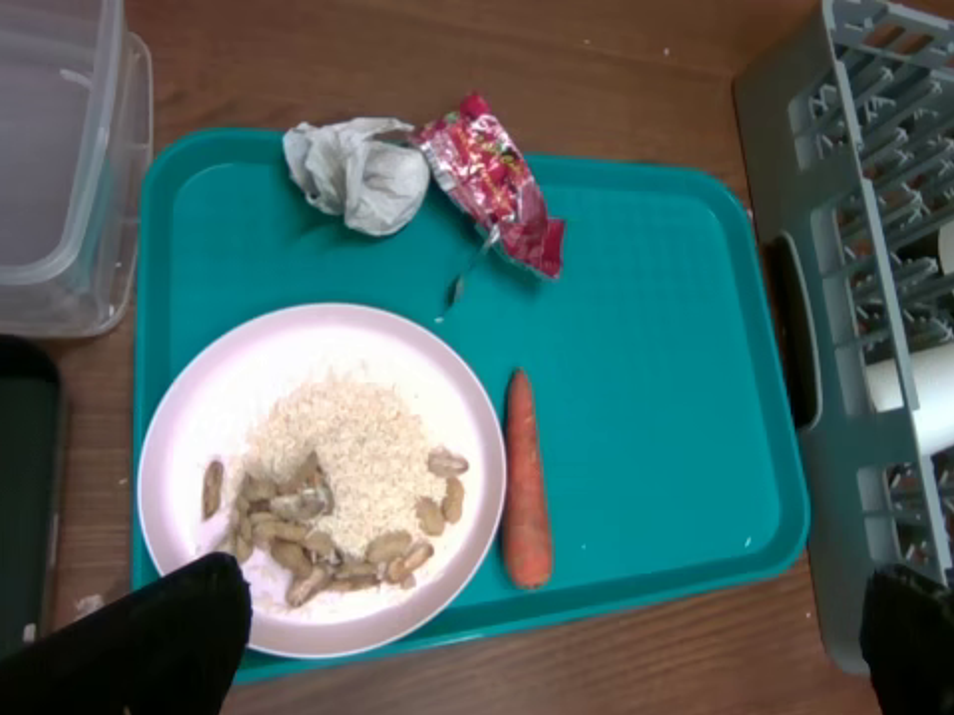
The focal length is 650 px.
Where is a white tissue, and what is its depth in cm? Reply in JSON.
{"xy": [359, 176], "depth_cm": 35.9}
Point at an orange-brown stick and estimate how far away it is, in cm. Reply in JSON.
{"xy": [526, 526], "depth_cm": 37.2}
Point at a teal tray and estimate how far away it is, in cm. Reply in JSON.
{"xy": [638, 339], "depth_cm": 46.1}
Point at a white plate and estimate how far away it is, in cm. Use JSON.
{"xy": [305, 339], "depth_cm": 36.4}
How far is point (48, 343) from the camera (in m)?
0.33
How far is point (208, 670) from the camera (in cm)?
8.5
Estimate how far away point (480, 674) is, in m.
0.37
